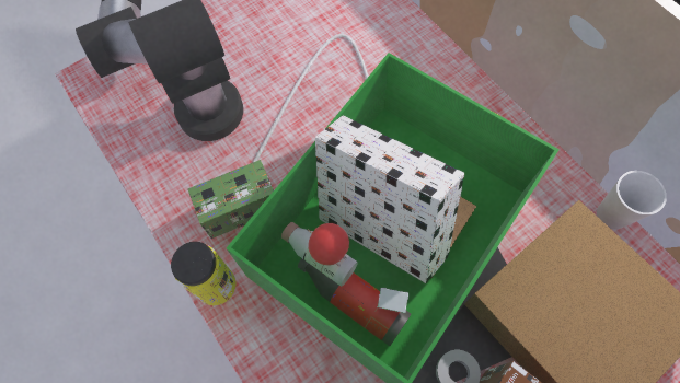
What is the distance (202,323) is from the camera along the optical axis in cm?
160.4

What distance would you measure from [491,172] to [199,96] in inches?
20.47

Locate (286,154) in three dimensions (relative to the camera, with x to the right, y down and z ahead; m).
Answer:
(-0.098, -0.067, 1.004)

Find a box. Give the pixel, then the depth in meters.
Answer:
[388,196], 0.775 meters

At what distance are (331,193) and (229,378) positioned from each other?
903 mm

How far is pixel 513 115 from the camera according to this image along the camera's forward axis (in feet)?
3.366

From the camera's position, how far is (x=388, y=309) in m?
0.811

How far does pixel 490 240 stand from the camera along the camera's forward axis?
36.82 inches

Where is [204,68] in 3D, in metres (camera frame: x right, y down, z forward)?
(-0.212, -0.193, 0.852)

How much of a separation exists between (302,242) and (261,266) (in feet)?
0.414

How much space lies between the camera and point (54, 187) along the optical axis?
5.807 feet

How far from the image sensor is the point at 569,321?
0.807 metres

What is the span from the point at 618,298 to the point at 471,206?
0.249 metres

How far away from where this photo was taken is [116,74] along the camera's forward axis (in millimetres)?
1076

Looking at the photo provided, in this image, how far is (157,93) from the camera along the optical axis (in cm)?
105.8
